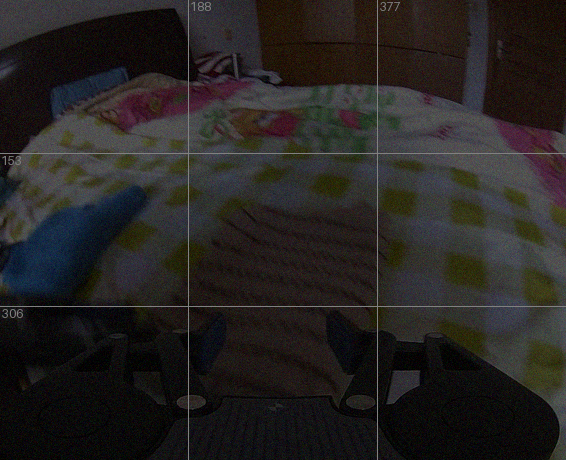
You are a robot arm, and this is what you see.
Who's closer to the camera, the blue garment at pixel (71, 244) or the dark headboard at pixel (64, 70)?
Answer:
the blue garment
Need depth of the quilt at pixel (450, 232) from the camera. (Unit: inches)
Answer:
approximately 13.6 inches
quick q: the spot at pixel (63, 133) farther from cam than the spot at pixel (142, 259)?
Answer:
yep
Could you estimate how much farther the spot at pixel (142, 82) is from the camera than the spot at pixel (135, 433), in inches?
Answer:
approximately 37.8 inches
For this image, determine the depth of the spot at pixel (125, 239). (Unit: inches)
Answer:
approximately 15.4 inches
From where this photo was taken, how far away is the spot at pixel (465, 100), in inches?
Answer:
approximately 78.6 inches
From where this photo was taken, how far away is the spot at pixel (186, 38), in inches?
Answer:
approximately 52.4 inches
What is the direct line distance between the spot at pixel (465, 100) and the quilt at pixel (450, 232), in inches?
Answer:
approximately 96.9 inches
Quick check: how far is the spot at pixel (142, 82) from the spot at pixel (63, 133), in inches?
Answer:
approximately 17.1 inches
